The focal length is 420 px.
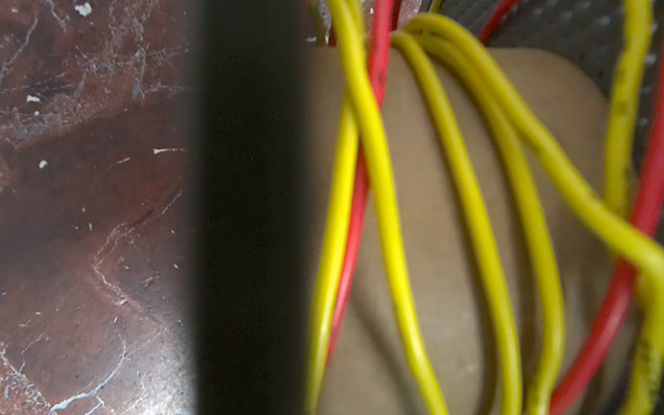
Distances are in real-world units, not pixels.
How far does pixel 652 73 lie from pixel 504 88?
0.071ft

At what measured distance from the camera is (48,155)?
17.0 cm

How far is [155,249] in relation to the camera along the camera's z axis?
18.8cm

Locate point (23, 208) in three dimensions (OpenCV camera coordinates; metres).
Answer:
(-0.135, 0.000, 0.166)

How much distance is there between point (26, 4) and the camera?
16.5 cm

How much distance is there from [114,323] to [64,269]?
3.2 centimetres

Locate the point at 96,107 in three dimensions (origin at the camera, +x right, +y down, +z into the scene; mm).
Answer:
(-105, -42, 177)

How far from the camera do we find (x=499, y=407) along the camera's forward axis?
85 mm

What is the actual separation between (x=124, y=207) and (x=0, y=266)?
0.057 metres

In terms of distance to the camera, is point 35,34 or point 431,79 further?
point 35,34

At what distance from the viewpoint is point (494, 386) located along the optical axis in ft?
0.274

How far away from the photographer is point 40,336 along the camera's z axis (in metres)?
0.171

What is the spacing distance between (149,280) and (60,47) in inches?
4.05

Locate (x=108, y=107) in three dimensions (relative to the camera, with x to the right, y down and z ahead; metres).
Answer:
(-0.100, -0.042, 0.179)

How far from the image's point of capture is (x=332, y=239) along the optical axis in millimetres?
73

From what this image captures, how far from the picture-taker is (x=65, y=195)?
173mm

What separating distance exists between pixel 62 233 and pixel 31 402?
0.244ft

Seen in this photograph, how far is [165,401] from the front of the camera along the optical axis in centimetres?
19.3

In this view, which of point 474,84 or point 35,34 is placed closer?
point 474,84

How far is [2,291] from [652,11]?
8.74 inches
